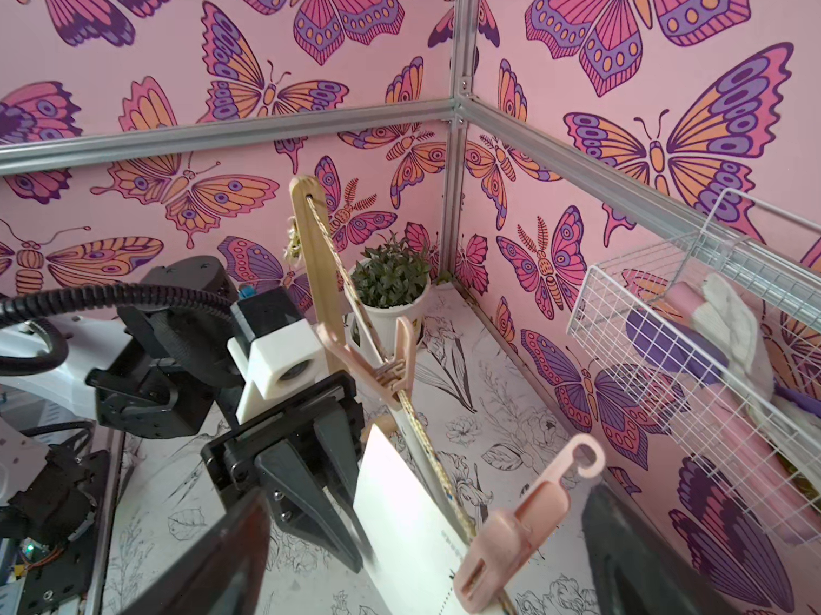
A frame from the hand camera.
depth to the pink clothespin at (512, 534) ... 11 cm.
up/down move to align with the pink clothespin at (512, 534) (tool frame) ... Down by 2 cm.
